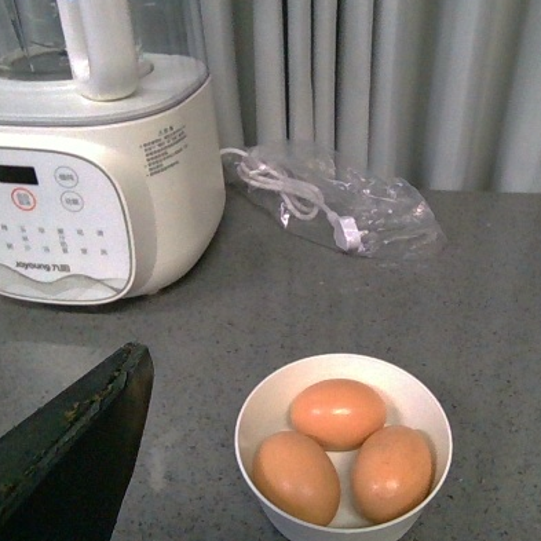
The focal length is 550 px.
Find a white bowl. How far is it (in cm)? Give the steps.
Pixel: (412, 406)
Edges: (269, 376), (414, 521)
Apparent size = √((414 - 269)² + (521 - 376)²) = 205 px
Actual size ≈ 11.6 cm
Depth = focal length × actual size / apparent size = 550 × 11.6 / 205 = 31.1 cm
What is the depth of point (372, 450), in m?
0.295
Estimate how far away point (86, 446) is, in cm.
7.7
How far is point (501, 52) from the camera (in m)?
0.621
